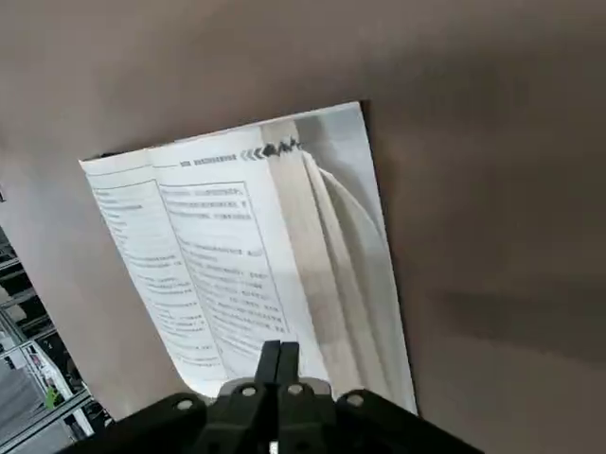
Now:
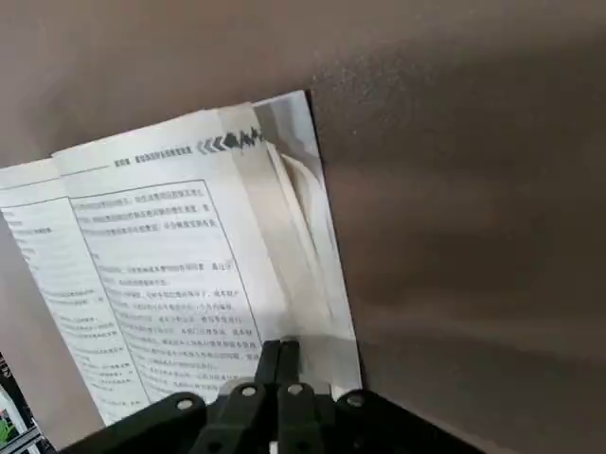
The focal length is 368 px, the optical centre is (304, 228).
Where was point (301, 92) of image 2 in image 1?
[355, 103]
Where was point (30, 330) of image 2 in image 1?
[88, 300]
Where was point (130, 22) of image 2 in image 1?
[216, 46]
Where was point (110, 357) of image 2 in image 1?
[186, 310]
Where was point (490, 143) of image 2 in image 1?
[486, 142]
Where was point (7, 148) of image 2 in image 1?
[83, 140]
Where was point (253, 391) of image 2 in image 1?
on the gripper
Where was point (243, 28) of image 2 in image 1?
[312, 58]
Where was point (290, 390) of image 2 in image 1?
on the gripper
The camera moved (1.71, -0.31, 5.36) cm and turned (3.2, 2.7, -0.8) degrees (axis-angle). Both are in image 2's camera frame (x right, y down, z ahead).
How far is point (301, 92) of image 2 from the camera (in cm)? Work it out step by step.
In image 1: (355, 103)
Lens distortion: small
Corrected for the turn = (355, 103) rotated by (-3.2, -2.7, 0.8) degrees = (338, 127)
Shift in x = 338 - 301 = 37 px
Pixels from centre = 338 - 304 = 34 px
Depth = (focal length * move right - pixels from centre * move ahead) / shift = (368 * 1.71 - 34 * 5.36) / 37 = (629.28 - 182.24) / 37 = 447.04 / 37 = 12.1 cm
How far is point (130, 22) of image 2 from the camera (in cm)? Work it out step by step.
In image 1: (216, 46)
Lens distortion: small
Corrected for the turn = (216, 46) rotated by (-3.2, -2.7, 0.8) degrees = (202, 68)
Shift in x = 202 - 130 = 72 px
Pixels from centre = 202 - 304 = -102 px
Depth = (focal length * move right - pixels from centre * move ahead) / shift = (368 * 1.71 - (-102) * 5.36) / 72 = (629.28 - (-546.72)) / 72 = 1176 / 72 = 16.3 cm
